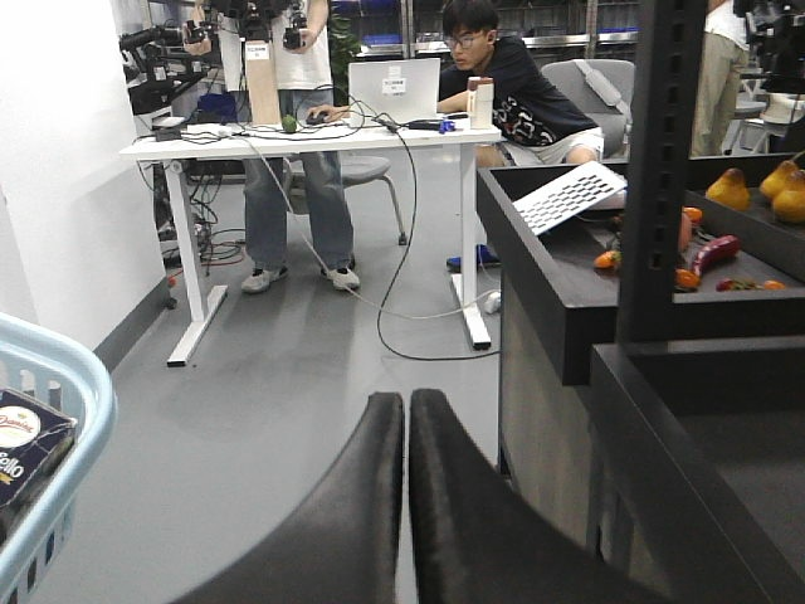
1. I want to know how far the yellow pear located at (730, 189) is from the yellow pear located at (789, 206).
4.1 in.
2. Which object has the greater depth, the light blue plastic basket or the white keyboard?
The white keyboard.
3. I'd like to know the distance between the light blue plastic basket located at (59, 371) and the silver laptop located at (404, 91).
77.5 in.
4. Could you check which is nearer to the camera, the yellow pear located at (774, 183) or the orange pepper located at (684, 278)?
The orange pepper.
